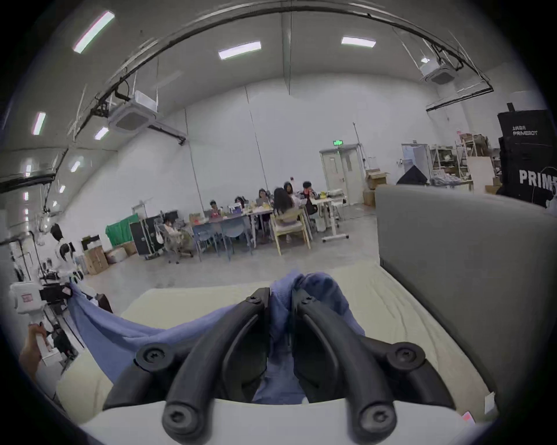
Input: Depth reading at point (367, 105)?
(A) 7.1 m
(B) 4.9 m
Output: B
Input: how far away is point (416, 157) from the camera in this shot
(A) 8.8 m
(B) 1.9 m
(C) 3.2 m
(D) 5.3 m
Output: D
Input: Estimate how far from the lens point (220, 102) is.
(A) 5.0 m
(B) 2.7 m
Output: A
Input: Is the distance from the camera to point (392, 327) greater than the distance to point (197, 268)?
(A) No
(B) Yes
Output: A
